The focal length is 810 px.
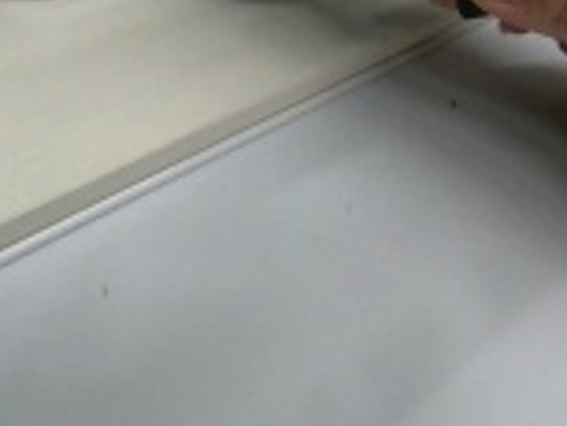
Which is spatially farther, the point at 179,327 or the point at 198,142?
the point at 198,142

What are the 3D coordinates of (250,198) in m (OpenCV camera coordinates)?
(-0.009, -0.004, 0.219)

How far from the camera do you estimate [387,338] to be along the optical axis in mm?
198

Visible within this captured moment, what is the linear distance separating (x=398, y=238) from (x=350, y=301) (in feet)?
0.092

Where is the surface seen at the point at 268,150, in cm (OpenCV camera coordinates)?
(-0.5, -1.8, 23.3)

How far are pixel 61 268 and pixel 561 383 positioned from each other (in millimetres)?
124

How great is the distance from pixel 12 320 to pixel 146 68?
0.265ft

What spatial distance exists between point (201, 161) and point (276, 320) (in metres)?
0.052

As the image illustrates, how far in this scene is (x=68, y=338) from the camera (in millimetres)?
179

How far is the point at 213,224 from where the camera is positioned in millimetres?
210

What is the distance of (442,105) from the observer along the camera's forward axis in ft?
0.870

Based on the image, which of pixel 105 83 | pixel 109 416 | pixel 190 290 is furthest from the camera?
pixel 105 83

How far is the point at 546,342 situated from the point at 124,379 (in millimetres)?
107

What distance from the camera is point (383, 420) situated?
7.22 inches

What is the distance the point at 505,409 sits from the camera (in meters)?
0.193

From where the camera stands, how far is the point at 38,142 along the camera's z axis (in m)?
0.196

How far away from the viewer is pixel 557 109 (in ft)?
0.914

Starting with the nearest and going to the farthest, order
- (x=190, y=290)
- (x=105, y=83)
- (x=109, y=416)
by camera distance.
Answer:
(x=109, y=416)
(x=190, y=290)
(x=105, y=83)

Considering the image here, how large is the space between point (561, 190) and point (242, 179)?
0.330 feet

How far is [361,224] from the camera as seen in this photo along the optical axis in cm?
22.2

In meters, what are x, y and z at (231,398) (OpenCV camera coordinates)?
(-0.012, 0.040, 0.178)

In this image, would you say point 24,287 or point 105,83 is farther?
point 105,83

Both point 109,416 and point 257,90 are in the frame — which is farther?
point 257,90
